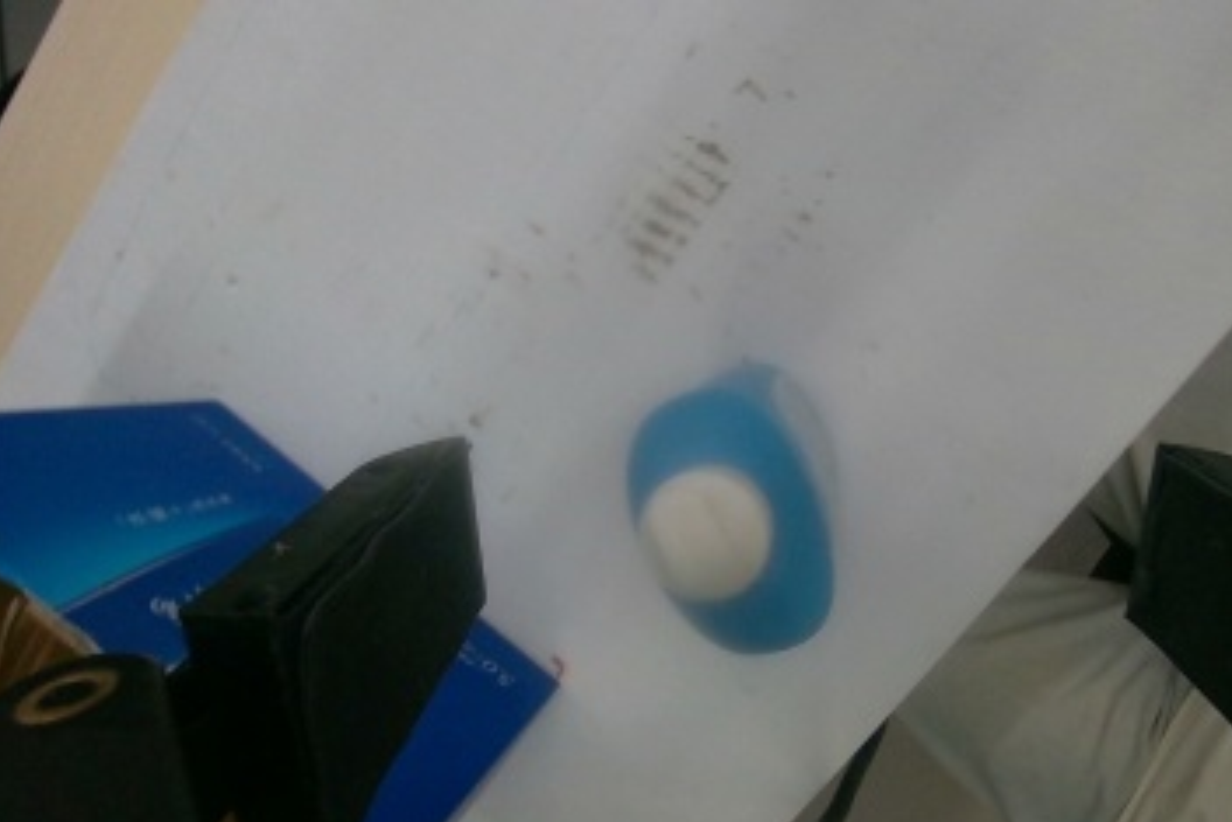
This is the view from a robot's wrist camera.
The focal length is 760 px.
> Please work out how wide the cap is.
About 3.0 cm, judging by the image.
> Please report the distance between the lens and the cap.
I'd estimate 17.9 cm.
